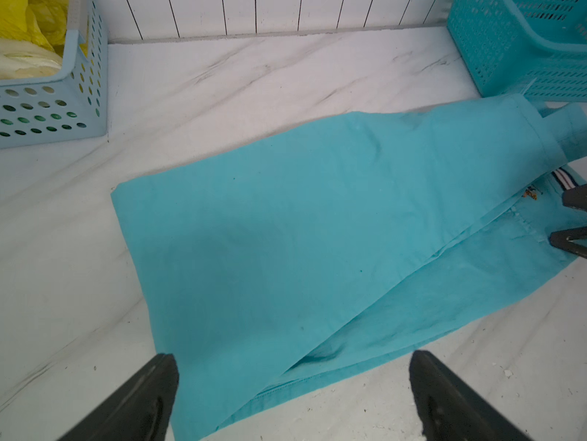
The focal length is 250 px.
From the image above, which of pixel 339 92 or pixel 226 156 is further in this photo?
pixel 339 92

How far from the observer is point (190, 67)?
0.354m

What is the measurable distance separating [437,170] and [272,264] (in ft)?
0.755

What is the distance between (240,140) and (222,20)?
22.6 centimetres

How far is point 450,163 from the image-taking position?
31.9cm

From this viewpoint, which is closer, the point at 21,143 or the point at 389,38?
the point at 21,143

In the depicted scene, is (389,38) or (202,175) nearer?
(202,175)

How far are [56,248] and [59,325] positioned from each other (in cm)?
7.1

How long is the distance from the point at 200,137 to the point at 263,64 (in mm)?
156

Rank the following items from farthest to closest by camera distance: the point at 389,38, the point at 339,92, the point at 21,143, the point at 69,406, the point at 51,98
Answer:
the point at 389,38
the point at 339,92
the point at 21,143
the point at 51,98
the point at 69,406

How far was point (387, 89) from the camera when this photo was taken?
15.57 inches

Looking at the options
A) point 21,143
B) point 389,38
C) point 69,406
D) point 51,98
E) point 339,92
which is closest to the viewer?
point 69,406

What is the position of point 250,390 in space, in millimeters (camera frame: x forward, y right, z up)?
(218, -39, -142)

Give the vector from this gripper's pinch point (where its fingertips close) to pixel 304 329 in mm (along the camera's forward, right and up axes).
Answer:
(139, 13, -45)

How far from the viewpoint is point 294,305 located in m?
0.239

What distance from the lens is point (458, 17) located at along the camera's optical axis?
447mm

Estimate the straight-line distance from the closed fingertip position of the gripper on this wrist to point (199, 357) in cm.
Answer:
16.0

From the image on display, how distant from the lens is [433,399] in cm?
8.0

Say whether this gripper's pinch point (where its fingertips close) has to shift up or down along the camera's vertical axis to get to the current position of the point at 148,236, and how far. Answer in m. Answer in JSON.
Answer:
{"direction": "up", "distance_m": 0.035}

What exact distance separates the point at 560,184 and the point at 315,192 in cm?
32.2

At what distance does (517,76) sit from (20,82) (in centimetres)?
59.6

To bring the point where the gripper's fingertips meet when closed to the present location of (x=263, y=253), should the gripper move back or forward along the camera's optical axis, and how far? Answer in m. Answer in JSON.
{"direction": "forward", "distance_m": 0.160}

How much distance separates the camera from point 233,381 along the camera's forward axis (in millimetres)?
218

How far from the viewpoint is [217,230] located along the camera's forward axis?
261mm

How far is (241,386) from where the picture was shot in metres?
0.218

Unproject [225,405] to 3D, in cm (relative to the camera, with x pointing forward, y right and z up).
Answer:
(21.2, -6.0, -15.0)

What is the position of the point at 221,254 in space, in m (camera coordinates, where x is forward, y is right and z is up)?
(0.252, -0.075, -0.033)
